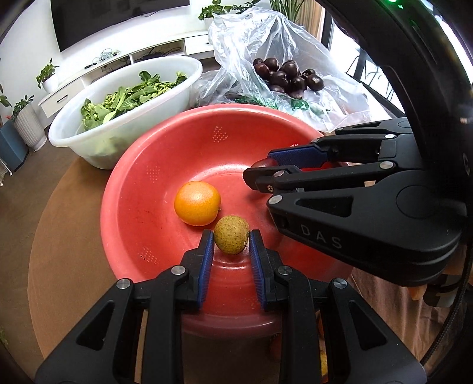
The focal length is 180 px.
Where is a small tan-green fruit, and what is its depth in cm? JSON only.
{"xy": [232, 229], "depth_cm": 11.3}
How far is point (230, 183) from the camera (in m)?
0.19
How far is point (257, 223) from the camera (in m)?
0.16
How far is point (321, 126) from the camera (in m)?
0.20
